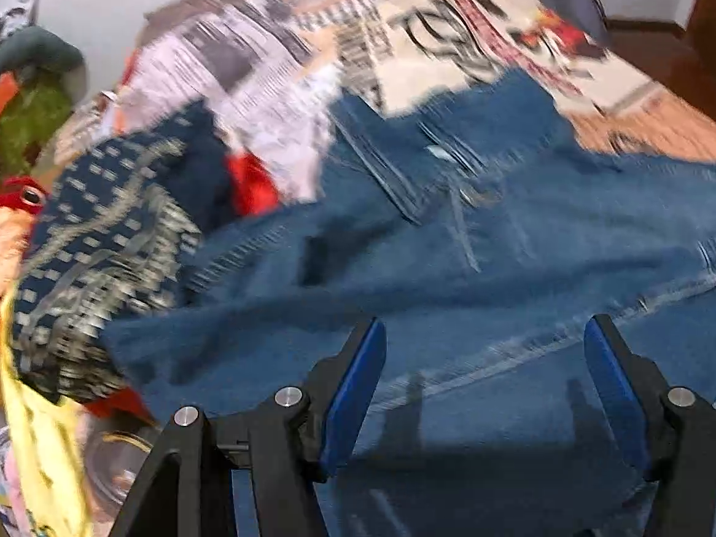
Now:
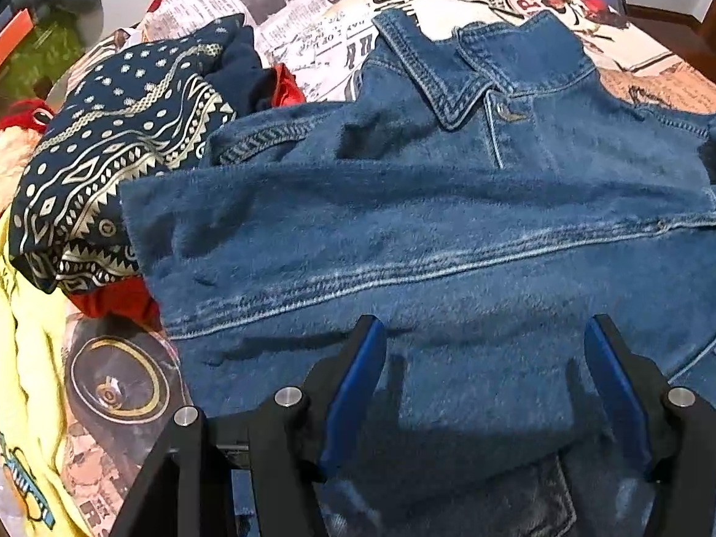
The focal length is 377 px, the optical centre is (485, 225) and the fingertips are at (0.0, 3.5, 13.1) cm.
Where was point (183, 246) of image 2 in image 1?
[170, 376]
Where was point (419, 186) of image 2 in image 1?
[384, 305]
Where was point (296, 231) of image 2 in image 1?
[271, 359]
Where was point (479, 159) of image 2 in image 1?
[448, 254]
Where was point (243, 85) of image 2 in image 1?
[208, 189]
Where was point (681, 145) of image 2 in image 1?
[669, 193]
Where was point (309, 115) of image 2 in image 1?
[272, 223]
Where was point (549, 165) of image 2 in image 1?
[523, 249]
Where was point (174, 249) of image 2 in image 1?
[162, 377]
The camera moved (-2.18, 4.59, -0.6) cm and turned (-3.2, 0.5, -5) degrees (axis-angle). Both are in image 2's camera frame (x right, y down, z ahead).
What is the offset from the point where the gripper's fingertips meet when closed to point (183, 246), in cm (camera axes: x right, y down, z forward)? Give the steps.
Match in image 1: (170, 376)
Lens distortion: too large to triangulate
Estimated depth ≈ 13.7 cm
Right of the camera ≈ -14.4 cm
Down from the camera ≈ 1.0 cm
From the fingertips = (right, down, depth) - fingertips = (-14.4, 1.0, 13.7) - (0.0, 3.5, 13.1) = (-14.4, -2.5, 0.6) cm
Between the fingers? no
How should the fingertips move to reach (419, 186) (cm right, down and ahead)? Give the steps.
Match in image 1: (384, 305)
Lens distortion: small
With the camera's turn undone = (384, 305) rotated by (3.2, -0.5, 5) degrees = (376, 274)
Parallax in y = 274 - 186 = 88 px
Pixels from centre = 274 - 225 = 49 px
Depth = (focal length * move down - pixels from centre * move ahead) / parallax = (377 * 4.59 - 49 * (-0.6)) / 88 = (1730.43 - (-29.4)) / 88 = 1759.83 / 88 = 20.0 cm
Right of the camera = (x - centre x) * depth / focal length = (419 - 485) * 20.0 / 377 = -3.5 cm
Down from the camera = (y - centre y) * depth / focal length = (186 - 225) * 20.0 / 377 = -2.1 cm
From the fingertips = (right, down, depth) - fingertips = (-3.5, -2.1, 20.0) - (0.0, 3.5, 13.1) = (-3.5, -5.6, 6.9) cm
Between the fingers? no
